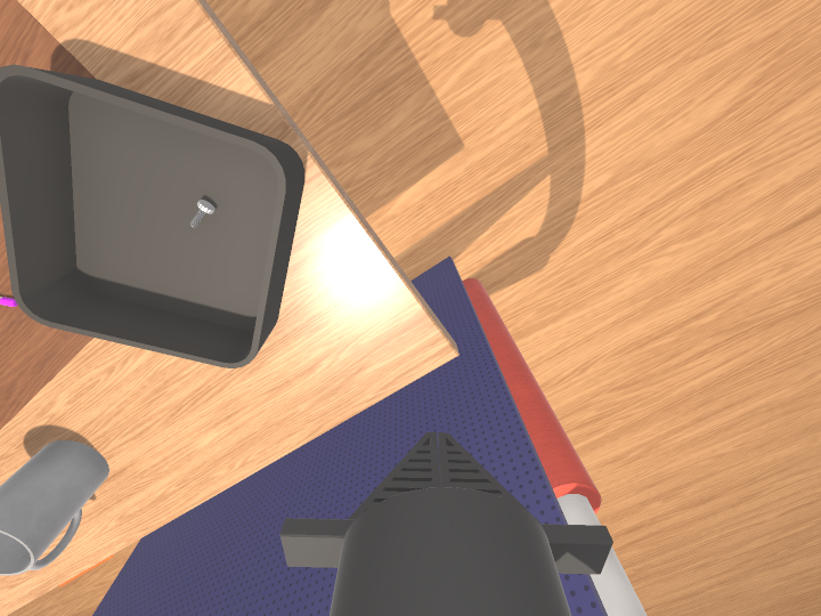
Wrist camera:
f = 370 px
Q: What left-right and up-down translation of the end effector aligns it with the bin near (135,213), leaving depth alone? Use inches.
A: left by 10.7 inches, up by 1.8 inches
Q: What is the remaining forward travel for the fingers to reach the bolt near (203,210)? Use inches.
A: 8.4 inches
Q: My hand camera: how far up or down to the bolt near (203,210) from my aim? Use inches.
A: up by 2.0 inches
